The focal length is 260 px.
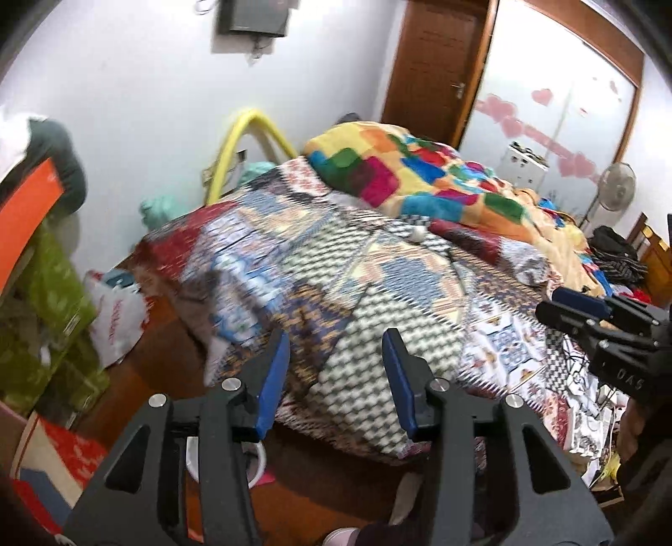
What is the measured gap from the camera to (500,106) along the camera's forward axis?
1.477m

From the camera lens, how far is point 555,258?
0.562m

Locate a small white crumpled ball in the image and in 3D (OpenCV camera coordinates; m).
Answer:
(416,234), at (0.178, -0.079, 0.549)

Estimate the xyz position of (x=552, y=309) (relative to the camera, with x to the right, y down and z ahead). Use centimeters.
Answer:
(14.8, 2.6, 12.9)

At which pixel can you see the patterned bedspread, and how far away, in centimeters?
[336, 269], 47.1 centimeters

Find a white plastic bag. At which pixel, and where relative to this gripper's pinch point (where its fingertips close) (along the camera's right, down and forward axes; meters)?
(117,323), offset (-0.731, 0.142, 0.488)

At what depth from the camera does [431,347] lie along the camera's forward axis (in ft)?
1.228

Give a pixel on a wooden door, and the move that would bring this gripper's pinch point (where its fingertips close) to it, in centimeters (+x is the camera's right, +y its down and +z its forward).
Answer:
[432,63], offset (101.9, -222.8, 179.0)

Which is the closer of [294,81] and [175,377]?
[175,377]

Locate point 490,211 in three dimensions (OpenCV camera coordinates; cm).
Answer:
(43.3, -16.6, 62.0)

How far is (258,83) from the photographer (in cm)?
106.2

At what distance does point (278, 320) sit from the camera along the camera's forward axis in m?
0.379

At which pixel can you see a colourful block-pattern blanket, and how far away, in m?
(420, 172), 0.797 m

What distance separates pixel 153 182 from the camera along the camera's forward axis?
2.788 feet

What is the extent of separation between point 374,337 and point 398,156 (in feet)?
2.215

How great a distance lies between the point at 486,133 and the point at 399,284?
2.051 m

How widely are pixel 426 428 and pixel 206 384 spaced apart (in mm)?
426

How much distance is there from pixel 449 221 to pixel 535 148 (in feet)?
6.075

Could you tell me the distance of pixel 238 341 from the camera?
1.248 ft

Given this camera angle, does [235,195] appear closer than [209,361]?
No

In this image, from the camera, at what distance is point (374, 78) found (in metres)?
2.163

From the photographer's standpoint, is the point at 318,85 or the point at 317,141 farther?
the point at 318,85
